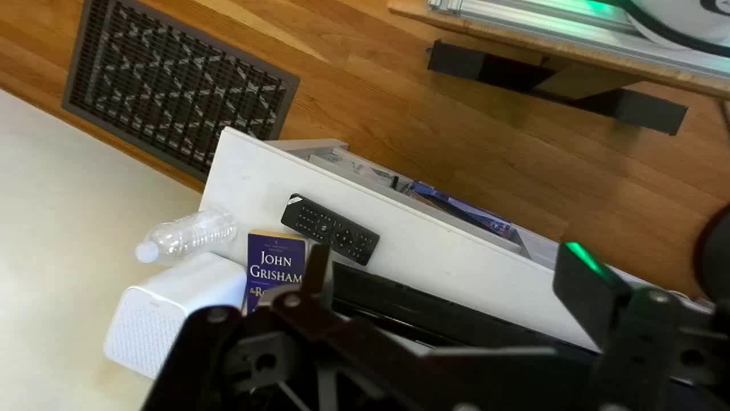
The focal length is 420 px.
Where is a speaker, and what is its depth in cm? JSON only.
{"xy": [203, 283], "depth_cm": 65.8}
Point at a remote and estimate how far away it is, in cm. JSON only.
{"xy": [351, 240], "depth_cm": 68.0}
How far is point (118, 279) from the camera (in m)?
0.957
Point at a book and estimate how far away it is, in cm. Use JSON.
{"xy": [277, 250], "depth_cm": 70.9}
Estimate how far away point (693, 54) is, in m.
0.453
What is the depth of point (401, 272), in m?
0.691
